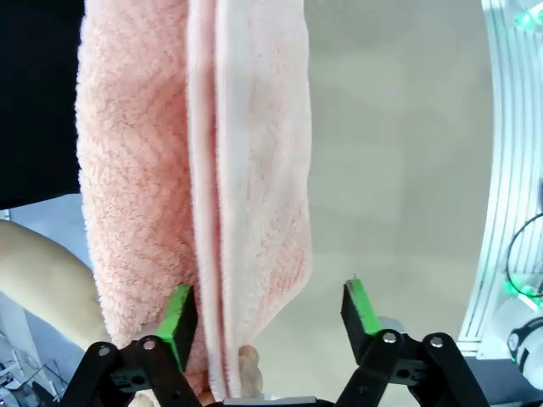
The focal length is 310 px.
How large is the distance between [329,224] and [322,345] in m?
0.250

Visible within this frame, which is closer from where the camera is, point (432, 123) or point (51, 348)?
point (432, 123)

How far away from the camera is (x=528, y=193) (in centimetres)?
53.0

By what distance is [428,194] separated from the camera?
0.472 m

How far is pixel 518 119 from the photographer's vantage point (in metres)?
0.511

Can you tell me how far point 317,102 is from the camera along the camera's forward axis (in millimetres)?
500

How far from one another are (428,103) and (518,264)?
1.513 ft

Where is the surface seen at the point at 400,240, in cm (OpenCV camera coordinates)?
(22.4, 5.5, 49.8)

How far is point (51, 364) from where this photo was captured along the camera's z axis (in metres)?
2.390

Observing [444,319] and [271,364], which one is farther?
[271,364]

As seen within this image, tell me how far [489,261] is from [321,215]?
435 mm

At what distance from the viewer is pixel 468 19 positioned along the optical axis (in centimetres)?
39.5

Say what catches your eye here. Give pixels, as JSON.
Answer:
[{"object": "towel", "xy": [247, 170]}]

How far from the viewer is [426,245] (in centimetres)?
48.6

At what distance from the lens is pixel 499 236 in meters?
0.564

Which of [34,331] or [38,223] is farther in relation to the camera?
[34,331]

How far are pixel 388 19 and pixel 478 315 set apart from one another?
0.683 m

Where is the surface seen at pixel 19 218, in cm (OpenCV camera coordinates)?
(-231.5, 9.1, 217.2)
